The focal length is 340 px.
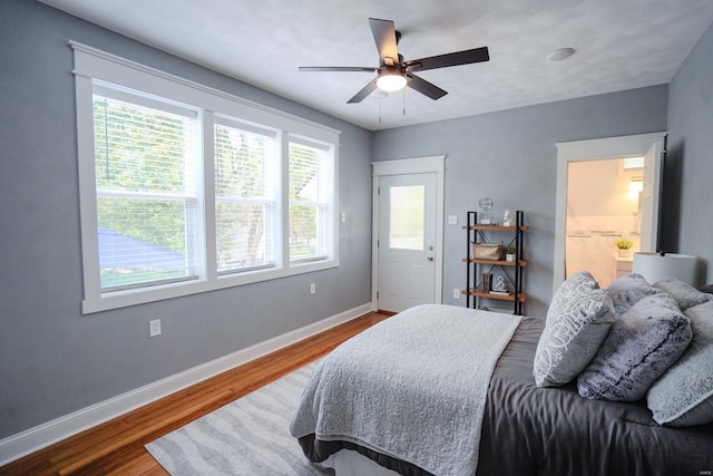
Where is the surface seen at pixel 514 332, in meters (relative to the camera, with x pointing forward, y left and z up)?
(2.04, -0.95, -0.57)

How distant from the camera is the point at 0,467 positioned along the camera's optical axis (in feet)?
6.13

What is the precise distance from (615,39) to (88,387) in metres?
4.30

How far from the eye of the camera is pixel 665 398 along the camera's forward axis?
1138 mm

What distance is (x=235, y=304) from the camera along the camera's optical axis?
3154mm

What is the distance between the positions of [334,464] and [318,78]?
2.92m

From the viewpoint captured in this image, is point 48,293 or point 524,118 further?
point 524,118

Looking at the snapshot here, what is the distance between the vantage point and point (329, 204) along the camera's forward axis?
4.28 meters

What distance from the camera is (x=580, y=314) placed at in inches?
51.6

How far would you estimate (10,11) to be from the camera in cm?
189

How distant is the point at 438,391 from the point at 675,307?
1.06 m

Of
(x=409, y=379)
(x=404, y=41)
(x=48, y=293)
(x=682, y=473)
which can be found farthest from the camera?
(x=404, y=41)

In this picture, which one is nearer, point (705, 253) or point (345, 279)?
point (705, 253)

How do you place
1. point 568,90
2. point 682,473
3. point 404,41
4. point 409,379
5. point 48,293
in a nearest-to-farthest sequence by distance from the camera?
point 682,473, point 409,379, point 48,293, point 404,41, point 568,90

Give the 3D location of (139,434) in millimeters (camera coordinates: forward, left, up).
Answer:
(2154, 1383, -1252)

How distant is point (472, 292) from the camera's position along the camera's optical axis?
3.98 metres

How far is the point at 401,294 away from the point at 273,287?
202 centimetres

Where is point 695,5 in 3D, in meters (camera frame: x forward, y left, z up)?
(1.99, -2.00, 1.38)

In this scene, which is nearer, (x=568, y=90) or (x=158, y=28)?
(x=158, y=28)

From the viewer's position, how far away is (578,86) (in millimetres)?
3234

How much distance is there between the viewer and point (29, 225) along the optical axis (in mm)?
1974

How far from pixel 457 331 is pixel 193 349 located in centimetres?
215

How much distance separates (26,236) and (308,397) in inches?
74.0
